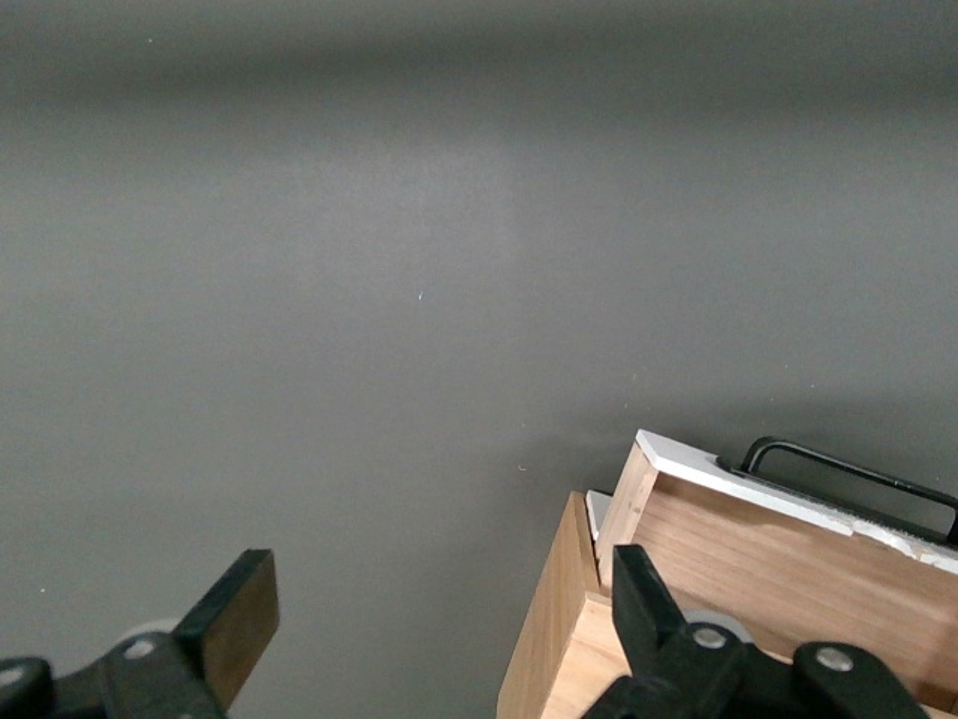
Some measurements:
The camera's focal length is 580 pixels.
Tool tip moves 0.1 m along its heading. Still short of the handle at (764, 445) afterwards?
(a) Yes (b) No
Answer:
(a) Yes
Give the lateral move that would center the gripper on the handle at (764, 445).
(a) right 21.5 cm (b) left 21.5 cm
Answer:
(a) right 21.5 cm
